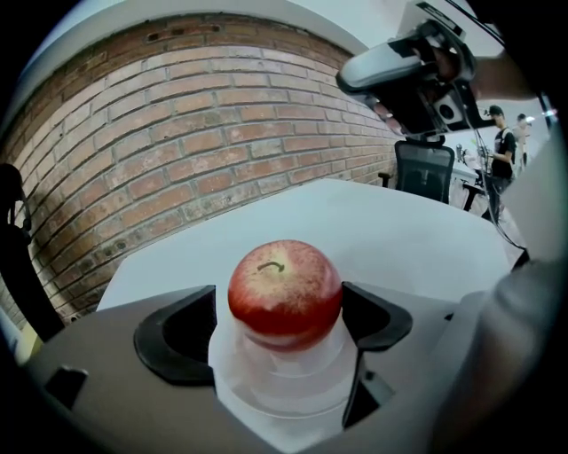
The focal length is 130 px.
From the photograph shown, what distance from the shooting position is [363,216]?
0.839ft

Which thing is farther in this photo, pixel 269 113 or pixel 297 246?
pixel 269 113

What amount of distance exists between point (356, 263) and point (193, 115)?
0.482 meters

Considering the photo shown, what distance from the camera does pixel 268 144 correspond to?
386 millimetres

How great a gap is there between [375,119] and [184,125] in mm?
1067

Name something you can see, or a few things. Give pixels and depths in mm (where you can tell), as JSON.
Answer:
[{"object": "plate", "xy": [285, 394]}, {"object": "apple", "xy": [285, 292], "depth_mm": 66}, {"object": "brick wall", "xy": [177, 133], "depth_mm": 245}, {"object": "black office chair", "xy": [427, 173]}]

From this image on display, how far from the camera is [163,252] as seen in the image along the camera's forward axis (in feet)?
0.823

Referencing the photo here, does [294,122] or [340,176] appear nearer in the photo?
[294,122]

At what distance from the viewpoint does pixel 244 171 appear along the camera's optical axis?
1.243 ft

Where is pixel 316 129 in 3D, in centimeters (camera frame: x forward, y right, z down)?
(45.5, 12.6, -37.5)

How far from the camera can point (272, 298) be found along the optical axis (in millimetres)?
65

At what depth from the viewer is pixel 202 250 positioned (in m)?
0.243

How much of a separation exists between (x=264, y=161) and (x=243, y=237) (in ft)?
0.870

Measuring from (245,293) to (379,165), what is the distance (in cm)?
116.2

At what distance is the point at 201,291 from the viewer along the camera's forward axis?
0.255 ft

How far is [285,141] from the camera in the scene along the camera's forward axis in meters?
0.410

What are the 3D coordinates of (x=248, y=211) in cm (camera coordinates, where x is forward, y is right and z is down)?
(37.1, -10.0, -3.8)

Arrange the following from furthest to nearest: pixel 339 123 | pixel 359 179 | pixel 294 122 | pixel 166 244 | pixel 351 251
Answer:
pixel 359 179 → pixel 339 123 → pixel 294 122 → pixel 166 244 → pixel 351 251
